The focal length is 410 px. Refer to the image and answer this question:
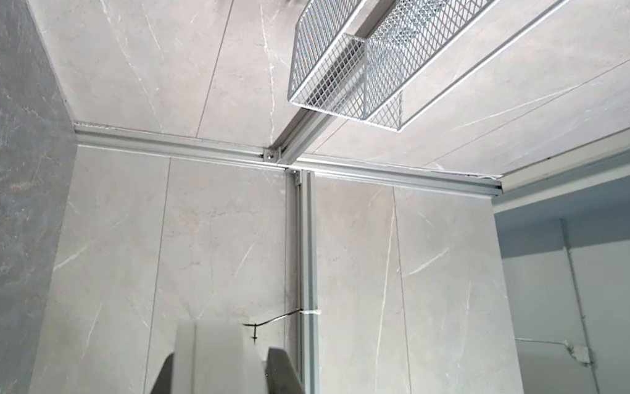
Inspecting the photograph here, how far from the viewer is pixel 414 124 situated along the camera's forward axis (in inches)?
30.45

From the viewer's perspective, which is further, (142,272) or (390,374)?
(390,374)

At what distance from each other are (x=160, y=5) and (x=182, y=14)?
0.093ft

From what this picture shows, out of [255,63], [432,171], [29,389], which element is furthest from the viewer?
[432,171]

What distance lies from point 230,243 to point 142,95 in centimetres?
33.3

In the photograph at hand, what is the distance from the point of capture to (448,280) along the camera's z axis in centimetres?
100.1

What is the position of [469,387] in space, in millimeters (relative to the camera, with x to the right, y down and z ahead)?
(287, 343, 955)

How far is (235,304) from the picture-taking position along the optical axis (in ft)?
2.67

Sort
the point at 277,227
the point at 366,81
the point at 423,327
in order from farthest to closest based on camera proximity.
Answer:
the point at 423,327
the point at 277,227
the point at 366,81

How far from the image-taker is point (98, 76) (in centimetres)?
57.4

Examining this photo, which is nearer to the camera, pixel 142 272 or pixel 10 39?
pixel 10 39

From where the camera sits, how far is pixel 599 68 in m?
0.62

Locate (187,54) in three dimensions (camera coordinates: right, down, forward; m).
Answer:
(-0.177, -0.186, 0.537)

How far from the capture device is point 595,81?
2.151ft

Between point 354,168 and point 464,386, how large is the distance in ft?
1.48

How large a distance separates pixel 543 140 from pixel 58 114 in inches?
33.16

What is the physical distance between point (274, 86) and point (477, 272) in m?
0.65

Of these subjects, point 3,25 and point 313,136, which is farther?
point 313,136

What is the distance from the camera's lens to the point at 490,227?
1.08m

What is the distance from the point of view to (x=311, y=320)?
832 millimetres

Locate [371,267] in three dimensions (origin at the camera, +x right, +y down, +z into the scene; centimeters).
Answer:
(10.6, 13.1, 93.9)

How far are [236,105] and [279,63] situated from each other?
0.489ft

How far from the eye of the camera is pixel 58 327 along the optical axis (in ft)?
2.24
